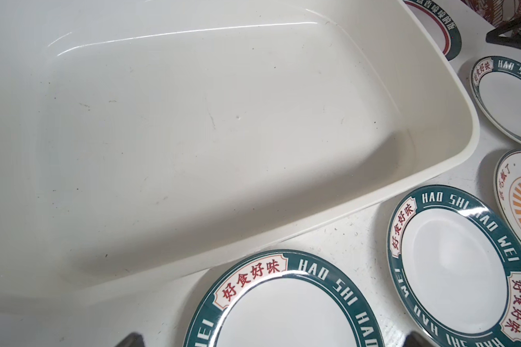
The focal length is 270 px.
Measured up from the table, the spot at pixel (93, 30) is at 39 millimeters.
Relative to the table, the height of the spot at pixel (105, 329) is 0 millimeters.
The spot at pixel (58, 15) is 58 millimeters above the table.
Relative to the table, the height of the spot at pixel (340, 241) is 0 millimeters.
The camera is 269 millimeters above the table.
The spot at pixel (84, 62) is 22 millimeters above the table.
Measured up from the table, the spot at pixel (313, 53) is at 17 millimeters.
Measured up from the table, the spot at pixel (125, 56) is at 21 millimeters.
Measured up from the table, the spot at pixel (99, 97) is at 18 millimeters.
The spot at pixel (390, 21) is 79 millimeters above the table.
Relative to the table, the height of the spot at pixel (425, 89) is 65 millimeters.
